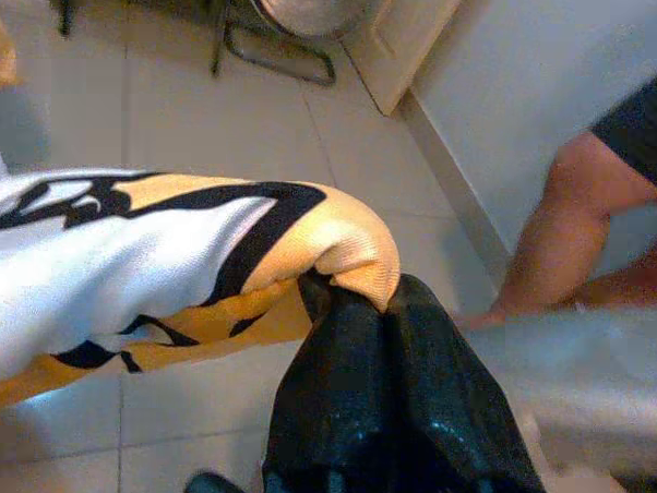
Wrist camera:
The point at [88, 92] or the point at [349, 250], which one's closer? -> the point at [349, 250]
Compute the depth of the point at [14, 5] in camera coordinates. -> 97.4 centimetres
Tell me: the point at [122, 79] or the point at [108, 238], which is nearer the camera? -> the point at [108, 238]
